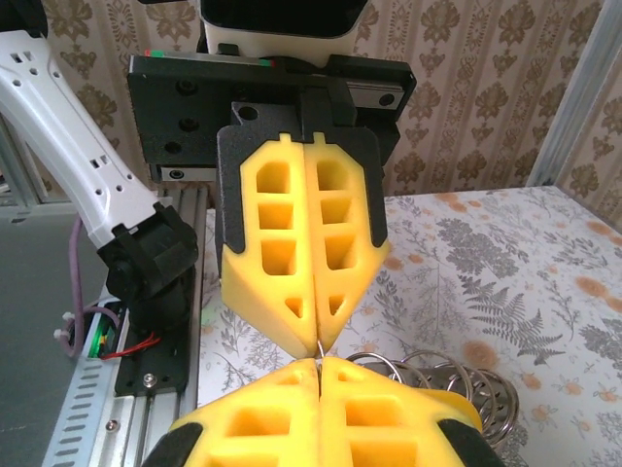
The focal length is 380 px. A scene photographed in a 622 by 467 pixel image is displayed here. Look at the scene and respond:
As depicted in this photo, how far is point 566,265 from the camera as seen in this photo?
0.581 meters

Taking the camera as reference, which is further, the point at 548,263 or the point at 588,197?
the point at 588,197

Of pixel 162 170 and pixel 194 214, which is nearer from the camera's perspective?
pixel 162 170

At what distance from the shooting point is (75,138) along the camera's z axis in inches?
13.48

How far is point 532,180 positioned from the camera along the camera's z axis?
853 mm

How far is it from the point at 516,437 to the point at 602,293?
293 millimetres

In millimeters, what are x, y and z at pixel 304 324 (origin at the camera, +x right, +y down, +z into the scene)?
(-3, 26, 106)

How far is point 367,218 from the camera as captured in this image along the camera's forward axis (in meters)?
0.120

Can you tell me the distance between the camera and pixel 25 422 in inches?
14.21

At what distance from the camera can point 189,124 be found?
13.0 cm

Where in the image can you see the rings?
(457, 379)

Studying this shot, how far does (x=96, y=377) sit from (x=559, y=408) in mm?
490

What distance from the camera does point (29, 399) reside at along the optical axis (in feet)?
1.242

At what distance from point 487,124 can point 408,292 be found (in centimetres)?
43.8

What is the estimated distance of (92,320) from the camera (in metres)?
0.462

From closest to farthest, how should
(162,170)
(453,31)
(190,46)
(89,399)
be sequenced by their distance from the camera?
1. (162,170)
2. (89,399)
3. (190,46)
4. (453,31)

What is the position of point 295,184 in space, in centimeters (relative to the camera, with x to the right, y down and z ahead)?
(-0.5, -1.5, 11.6)

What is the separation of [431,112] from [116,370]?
656mm
